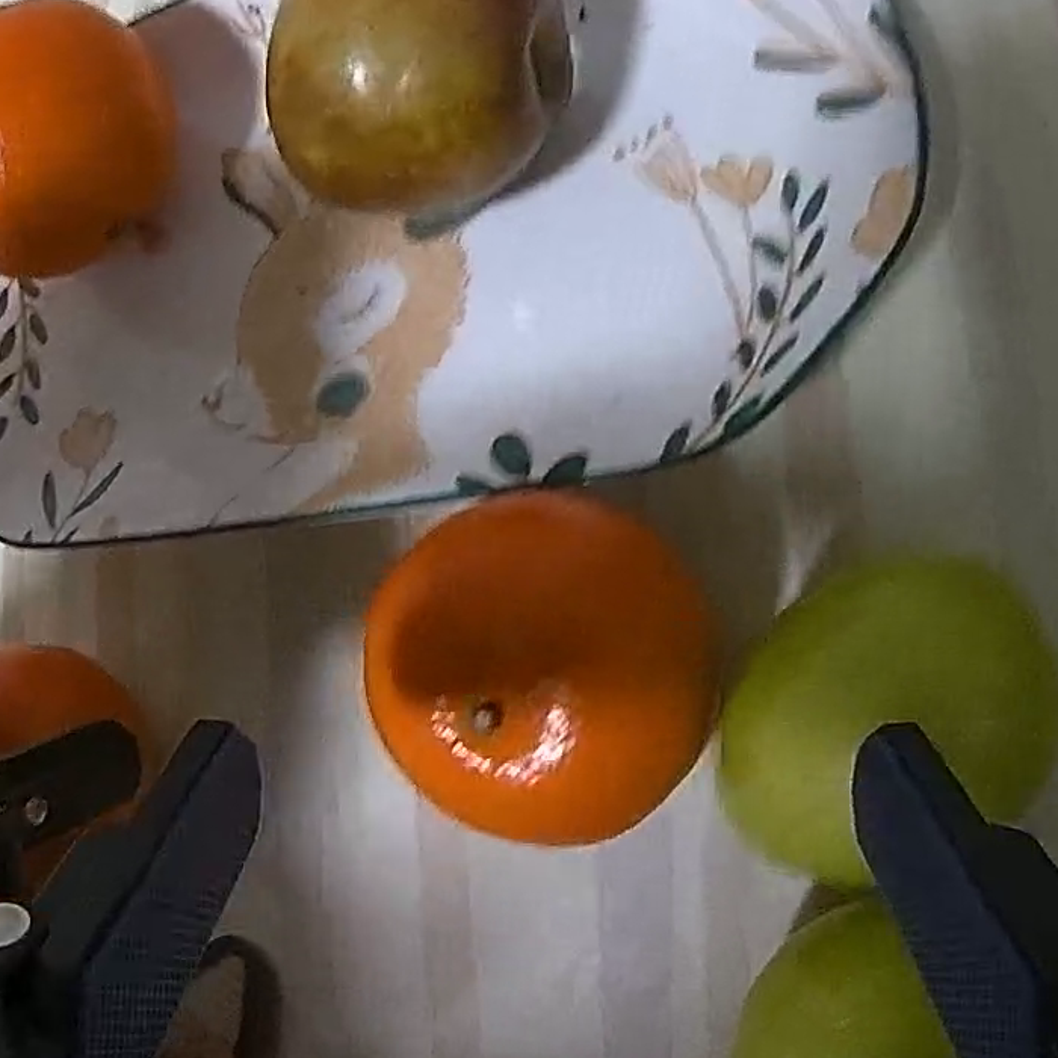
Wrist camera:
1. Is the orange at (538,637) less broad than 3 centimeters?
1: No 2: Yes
1
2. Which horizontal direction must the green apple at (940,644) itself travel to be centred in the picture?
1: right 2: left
2
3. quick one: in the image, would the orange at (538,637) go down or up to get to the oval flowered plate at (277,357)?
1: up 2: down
1
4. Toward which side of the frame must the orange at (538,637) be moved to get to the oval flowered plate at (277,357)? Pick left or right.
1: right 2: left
2
